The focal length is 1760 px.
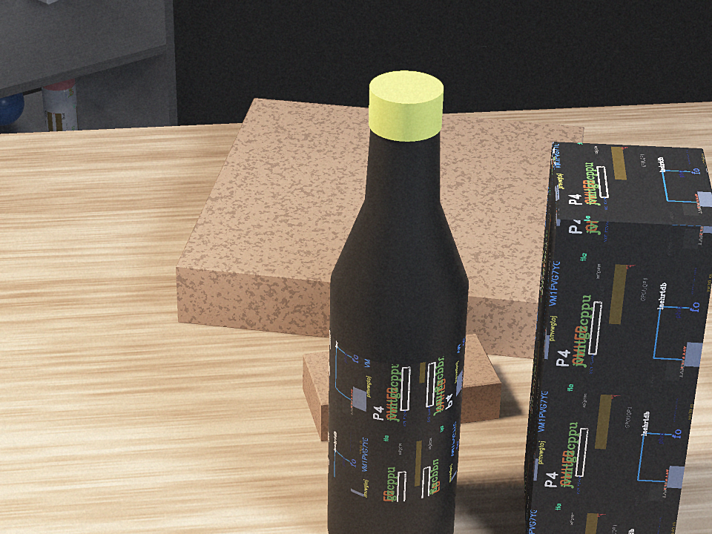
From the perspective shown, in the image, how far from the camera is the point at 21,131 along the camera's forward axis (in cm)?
255.4

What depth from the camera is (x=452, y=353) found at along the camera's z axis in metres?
0.76

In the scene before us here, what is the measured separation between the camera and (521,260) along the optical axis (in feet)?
3.18

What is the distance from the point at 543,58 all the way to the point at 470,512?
2.05 meters

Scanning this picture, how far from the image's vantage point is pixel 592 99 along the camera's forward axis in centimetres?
270.5

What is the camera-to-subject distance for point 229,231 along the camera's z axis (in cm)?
99.0

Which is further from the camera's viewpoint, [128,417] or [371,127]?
[128,417]

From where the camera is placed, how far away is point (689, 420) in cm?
76.8

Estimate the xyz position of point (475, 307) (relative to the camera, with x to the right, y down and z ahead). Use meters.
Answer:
(0.064, 0.022, 0.943)

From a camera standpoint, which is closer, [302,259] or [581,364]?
[581,364]

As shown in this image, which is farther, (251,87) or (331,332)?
(251,87)

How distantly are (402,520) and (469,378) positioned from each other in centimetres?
12.3

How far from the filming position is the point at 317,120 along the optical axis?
110.8 centimetres

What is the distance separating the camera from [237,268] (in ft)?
3.14

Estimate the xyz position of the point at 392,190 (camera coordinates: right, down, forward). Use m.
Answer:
(0.015, -0.031, 0.722)

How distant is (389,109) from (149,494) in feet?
0.84

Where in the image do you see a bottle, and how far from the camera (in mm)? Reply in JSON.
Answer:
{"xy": [397, 330], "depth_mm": 740}

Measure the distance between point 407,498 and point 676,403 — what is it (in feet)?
0.42
